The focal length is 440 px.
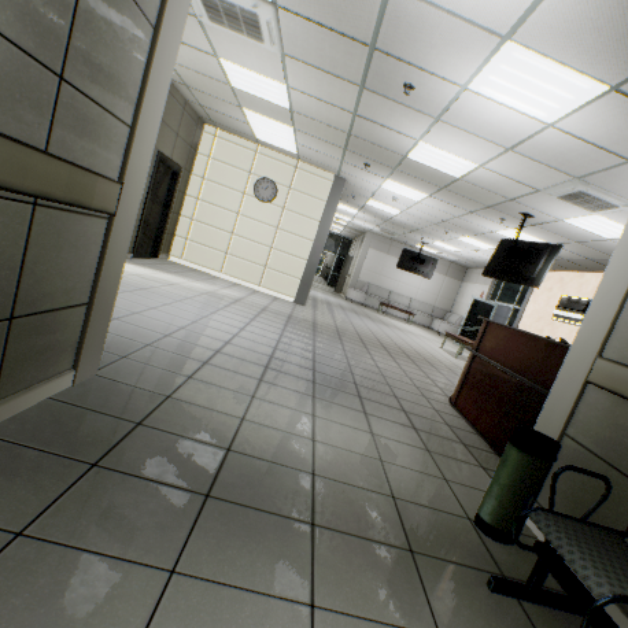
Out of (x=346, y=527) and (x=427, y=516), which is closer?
(x=346, y=527)

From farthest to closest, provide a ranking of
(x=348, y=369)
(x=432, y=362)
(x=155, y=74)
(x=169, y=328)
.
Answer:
(x=432, y=362) → (x=348, y=369) → (x=169, y=328) → (x=155, y=74)

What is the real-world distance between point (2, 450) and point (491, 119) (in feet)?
17.5

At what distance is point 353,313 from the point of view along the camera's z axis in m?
14.6

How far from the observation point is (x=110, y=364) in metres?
3.18

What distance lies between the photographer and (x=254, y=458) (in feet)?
7.99

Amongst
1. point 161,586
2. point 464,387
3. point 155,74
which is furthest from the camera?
point 464,387

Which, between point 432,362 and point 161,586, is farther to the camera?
point 432,362

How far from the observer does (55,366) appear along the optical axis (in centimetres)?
244

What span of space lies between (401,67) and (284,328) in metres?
3.88

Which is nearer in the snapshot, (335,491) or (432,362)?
(335,491)

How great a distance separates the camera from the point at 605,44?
10.6ft

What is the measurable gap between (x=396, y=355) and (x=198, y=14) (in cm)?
581

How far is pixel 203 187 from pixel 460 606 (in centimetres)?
1090

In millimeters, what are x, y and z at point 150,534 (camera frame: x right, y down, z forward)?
(-604, 824, 1606)

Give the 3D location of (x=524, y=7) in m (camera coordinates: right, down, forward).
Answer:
(1.50, -2.13, 3.22)

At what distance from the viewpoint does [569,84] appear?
3.84m

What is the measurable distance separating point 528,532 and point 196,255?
10.2 m

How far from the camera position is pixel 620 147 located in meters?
4.49

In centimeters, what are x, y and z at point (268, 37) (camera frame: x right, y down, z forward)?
(-47, -296, 517)

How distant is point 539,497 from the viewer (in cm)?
267

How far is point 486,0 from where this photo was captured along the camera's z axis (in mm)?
3315

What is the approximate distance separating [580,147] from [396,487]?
4394 millimetres
